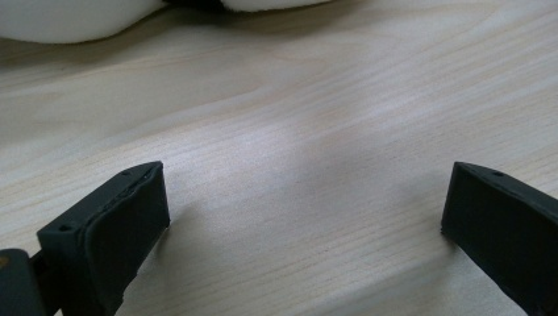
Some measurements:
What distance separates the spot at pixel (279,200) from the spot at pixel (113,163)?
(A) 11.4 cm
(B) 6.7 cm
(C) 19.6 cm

B

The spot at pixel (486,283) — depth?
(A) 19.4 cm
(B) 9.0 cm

B

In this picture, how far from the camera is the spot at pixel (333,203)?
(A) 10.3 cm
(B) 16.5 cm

A

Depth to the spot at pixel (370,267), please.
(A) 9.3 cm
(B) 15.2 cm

A

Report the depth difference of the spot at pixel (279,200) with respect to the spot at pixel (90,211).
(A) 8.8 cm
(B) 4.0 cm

B

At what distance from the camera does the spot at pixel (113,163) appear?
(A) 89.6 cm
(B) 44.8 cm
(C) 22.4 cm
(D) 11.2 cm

D

